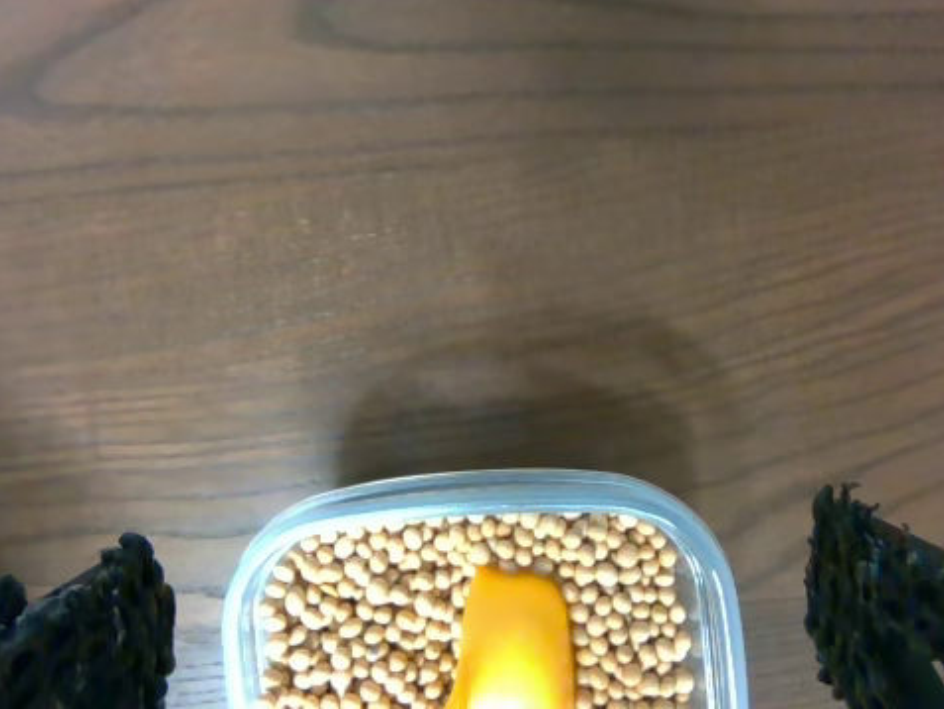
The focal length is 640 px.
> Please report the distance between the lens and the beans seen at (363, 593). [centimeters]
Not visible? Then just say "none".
Estimated at 21.4 centimetres.
